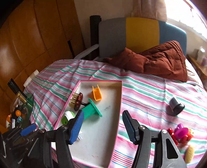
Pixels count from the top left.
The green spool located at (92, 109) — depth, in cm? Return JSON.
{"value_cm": 22.7}

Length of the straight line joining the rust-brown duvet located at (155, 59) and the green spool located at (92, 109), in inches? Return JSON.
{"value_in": 15.3}

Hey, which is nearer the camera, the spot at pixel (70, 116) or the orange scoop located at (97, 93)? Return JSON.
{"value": "spot at pixel (70, 116)"}

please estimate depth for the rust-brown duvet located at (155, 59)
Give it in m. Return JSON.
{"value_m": 0.330}

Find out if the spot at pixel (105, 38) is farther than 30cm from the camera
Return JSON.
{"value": true}

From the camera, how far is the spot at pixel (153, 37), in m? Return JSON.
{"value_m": 0.559}

